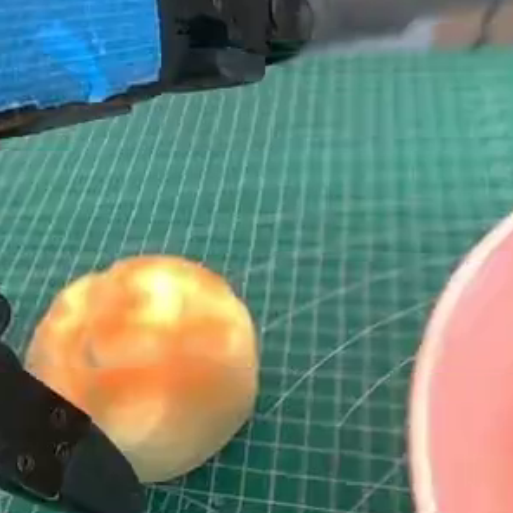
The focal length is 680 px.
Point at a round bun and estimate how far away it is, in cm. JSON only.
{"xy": [146, 352], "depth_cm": 21.1}
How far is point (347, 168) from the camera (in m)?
0.320
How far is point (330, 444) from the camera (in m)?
0.227
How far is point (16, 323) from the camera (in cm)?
28.4
